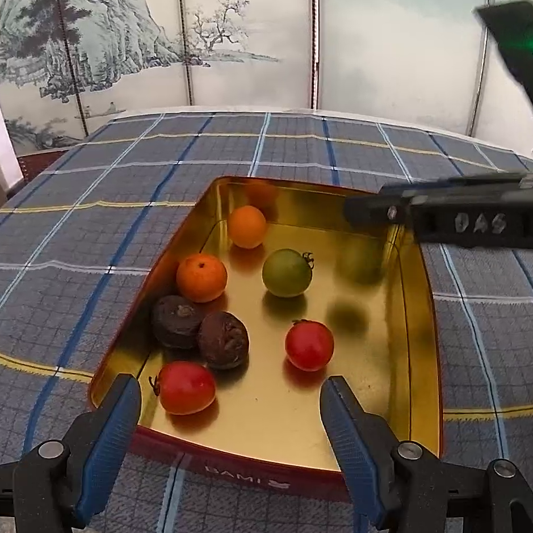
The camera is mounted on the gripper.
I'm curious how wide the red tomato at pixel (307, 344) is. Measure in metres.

Approximately 0.03 metres.

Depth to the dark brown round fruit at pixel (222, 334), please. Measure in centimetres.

Approximately 21 centimetres.

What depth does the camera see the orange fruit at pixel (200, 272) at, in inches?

Approximately 10 inches.

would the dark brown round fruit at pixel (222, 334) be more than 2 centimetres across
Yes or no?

Yes.

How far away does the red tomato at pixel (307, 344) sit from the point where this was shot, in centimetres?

Approximately 20 centimetres.

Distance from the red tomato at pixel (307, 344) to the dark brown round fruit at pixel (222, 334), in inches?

Approximately 2 inches.

